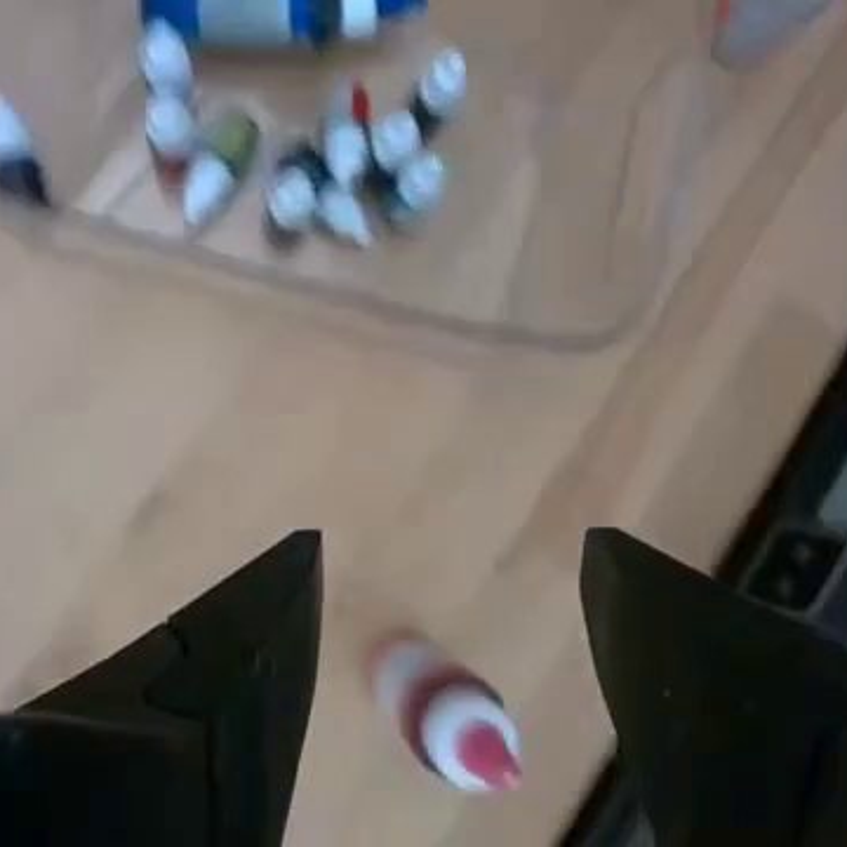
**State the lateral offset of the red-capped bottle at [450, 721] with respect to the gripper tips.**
0.018m to the right

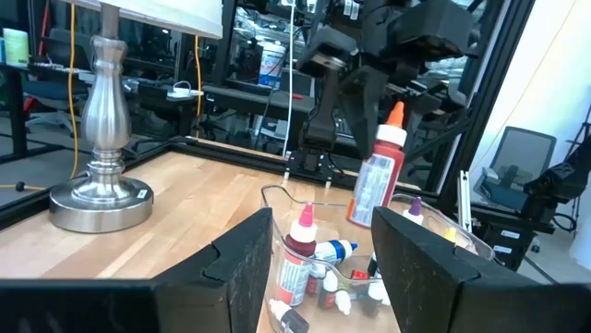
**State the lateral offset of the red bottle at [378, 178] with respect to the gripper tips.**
0.059m to the right

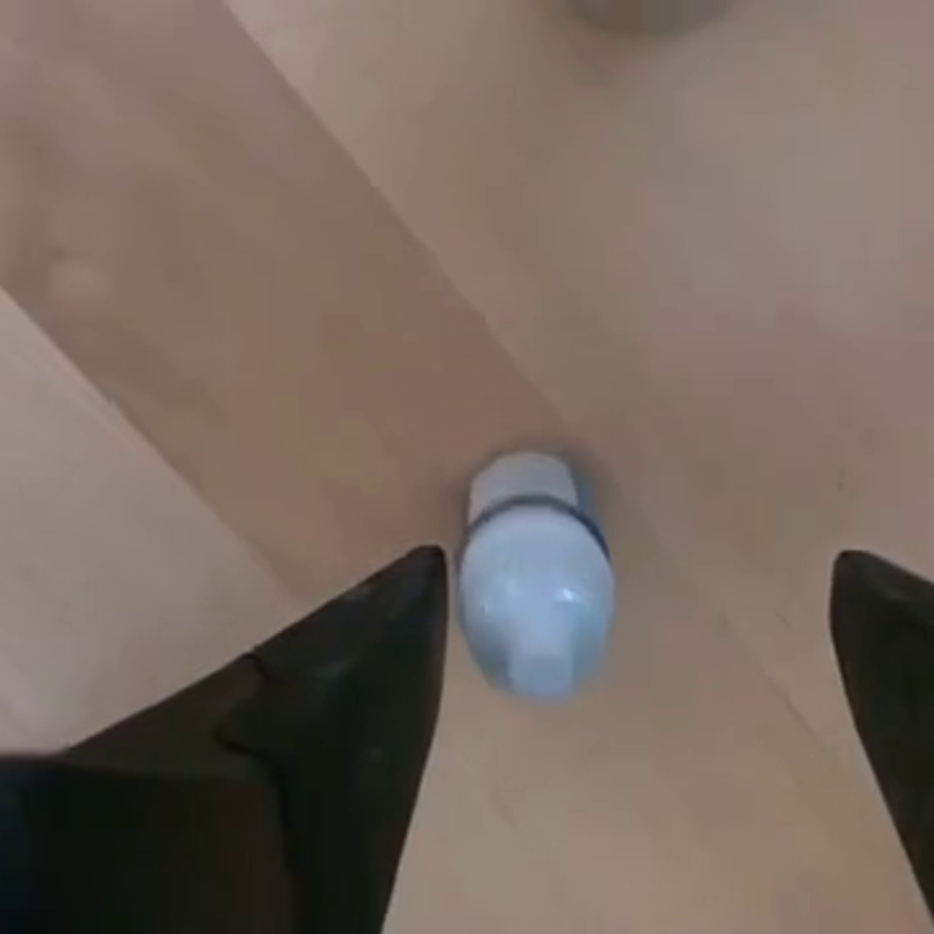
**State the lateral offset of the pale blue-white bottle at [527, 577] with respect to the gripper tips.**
0.014m to the left

